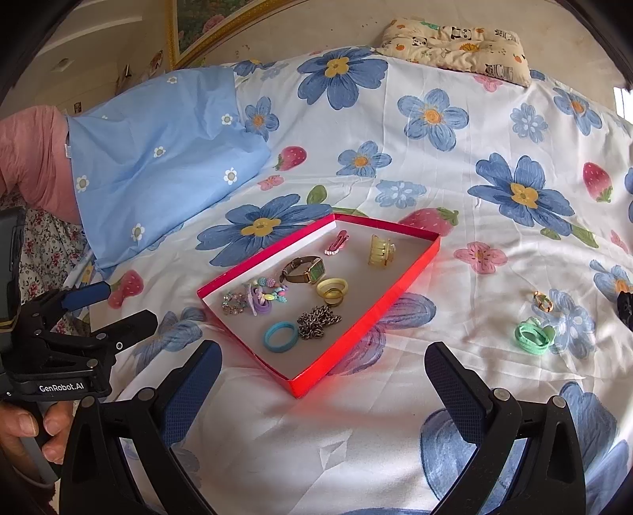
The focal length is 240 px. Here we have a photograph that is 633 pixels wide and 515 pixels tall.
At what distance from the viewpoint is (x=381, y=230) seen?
1.303 feet

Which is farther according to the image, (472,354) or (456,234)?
(456,234)

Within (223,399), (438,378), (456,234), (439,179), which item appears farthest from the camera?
(439,179)

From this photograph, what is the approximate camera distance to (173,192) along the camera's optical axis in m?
0.551

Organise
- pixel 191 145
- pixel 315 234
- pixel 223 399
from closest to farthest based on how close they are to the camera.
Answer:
1. pixel 223 399
2. pixel 315 234
3. pixel 191 145

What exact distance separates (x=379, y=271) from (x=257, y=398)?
8.64 inches

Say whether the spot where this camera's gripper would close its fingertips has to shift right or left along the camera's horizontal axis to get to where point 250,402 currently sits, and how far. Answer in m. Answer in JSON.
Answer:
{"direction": "left", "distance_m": 0.057}

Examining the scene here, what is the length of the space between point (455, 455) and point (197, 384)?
155mm

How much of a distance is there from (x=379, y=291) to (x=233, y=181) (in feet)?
1.923

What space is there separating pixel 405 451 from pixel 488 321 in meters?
0.164

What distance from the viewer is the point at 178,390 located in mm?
67

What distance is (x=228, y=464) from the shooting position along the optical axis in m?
0.121

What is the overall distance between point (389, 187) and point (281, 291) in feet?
1.179

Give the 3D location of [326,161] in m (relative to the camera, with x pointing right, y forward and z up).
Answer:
(0.014, 0.647, 0.313)

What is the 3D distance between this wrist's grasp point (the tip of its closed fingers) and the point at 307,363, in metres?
0.097

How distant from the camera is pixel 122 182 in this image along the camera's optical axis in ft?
1.715

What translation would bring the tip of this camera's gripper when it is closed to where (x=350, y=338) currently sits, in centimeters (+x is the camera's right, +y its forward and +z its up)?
(2.4, 7.5, -2.1)

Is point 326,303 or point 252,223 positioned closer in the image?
point 326,303

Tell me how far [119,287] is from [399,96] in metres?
0.786

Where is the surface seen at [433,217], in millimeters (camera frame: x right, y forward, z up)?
(207, 409, 99)

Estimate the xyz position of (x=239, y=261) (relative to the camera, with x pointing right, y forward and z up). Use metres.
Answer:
(-0.137, 0.396, 0.017)

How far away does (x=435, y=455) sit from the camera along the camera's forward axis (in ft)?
0.355

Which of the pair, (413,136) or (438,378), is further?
(413,136)

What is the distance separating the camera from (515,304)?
0.707 feet

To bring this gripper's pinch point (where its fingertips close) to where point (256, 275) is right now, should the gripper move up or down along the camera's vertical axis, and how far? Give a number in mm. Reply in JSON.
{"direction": "up", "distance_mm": 31}

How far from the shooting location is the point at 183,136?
0.663m

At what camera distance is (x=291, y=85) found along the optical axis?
0.594 m
